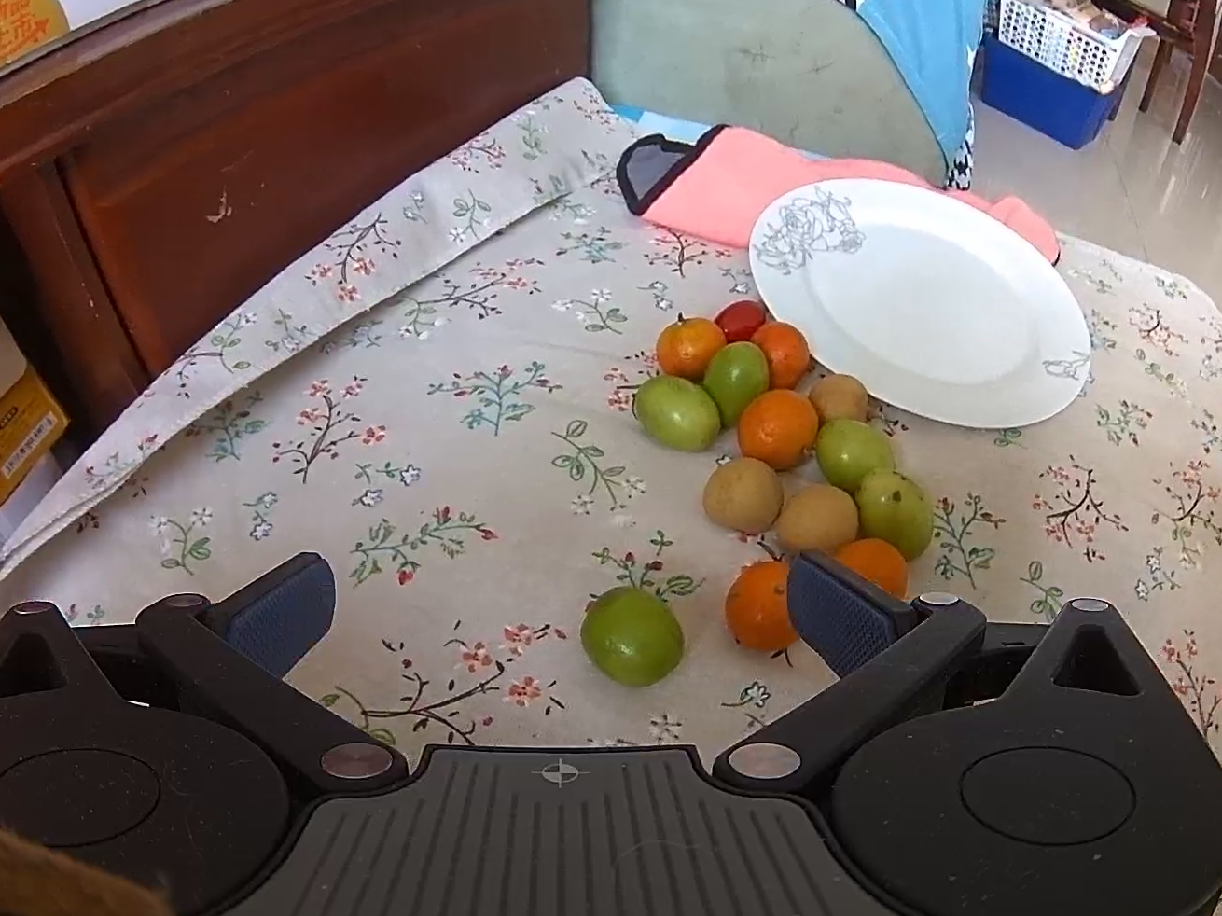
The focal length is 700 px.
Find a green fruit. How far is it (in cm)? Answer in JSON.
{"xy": [631, 631], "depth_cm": 20.1}
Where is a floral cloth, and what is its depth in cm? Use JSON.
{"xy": [413, 408], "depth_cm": 30.5}
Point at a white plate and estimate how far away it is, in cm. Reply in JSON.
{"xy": [911, 290], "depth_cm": 35.3}
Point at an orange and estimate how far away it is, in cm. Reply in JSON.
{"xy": [776, 424], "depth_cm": 26.0}
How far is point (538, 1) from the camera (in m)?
0.447
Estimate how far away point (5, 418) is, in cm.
33.3
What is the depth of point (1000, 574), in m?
0.230
